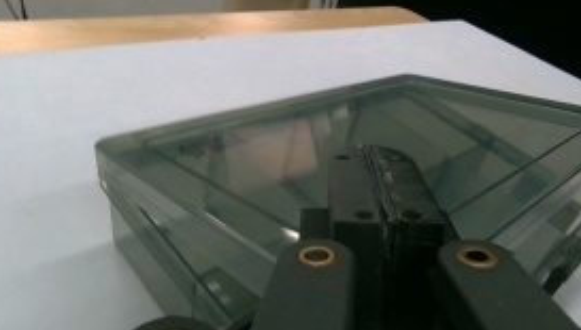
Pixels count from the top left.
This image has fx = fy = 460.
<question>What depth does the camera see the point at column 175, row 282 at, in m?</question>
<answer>0.162 metres</answer>
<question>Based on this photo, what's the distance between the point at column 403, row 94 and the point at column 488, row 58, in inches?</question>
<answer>11.4 inches</answer>
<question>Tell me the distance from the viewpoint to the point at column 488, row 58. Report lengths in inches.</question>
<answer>20.0 inches</answer>
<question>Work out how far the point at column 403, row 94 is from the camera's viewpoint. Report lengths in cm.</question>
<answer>27.6 centimetres</answer>
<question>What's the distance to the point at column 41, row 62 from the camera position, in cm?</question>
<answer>30.6 centimetres</answer>
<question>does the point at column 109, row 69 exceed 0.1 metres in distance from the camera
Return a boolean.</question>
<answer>True</answer>
